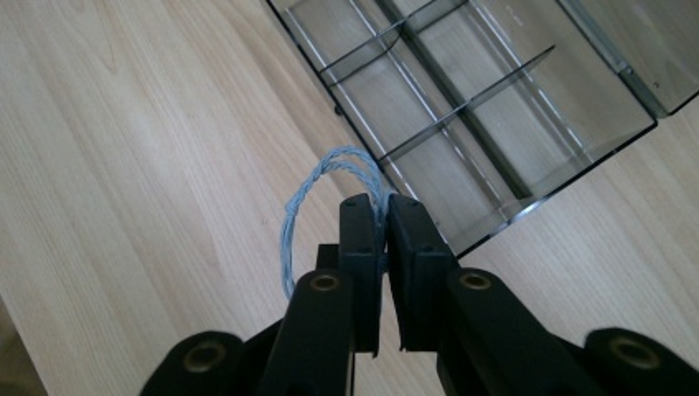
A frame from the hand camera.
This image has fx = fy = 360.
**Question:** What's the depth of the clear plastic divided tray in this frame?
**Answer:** The camera is 22 cm from the clear plastic divided tray.

